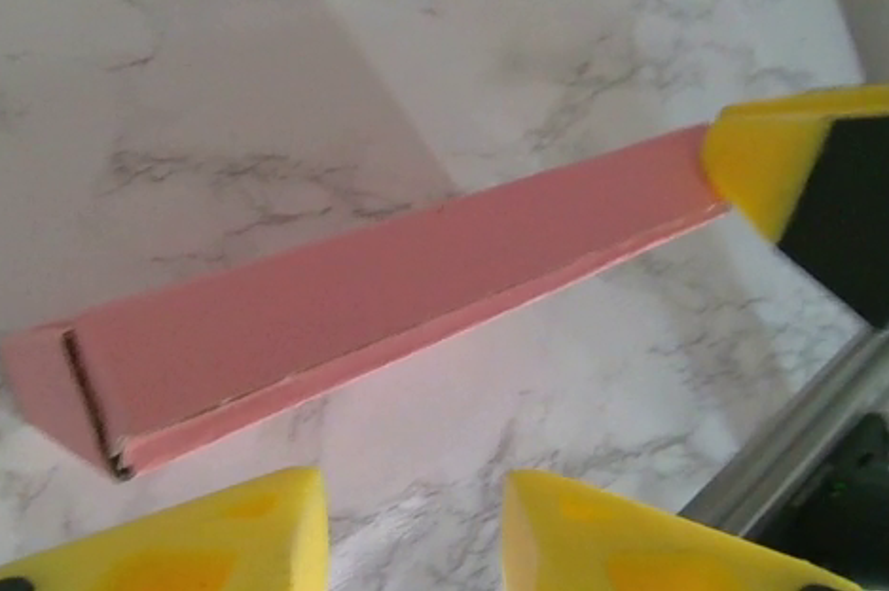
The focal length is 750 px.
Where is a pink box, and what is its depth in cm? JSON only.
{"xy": [148, 376], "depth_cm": 13.3}
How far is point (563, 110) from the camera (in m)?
0.386
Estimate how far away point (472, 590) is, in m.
0.319
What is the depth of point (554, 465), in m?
0.353
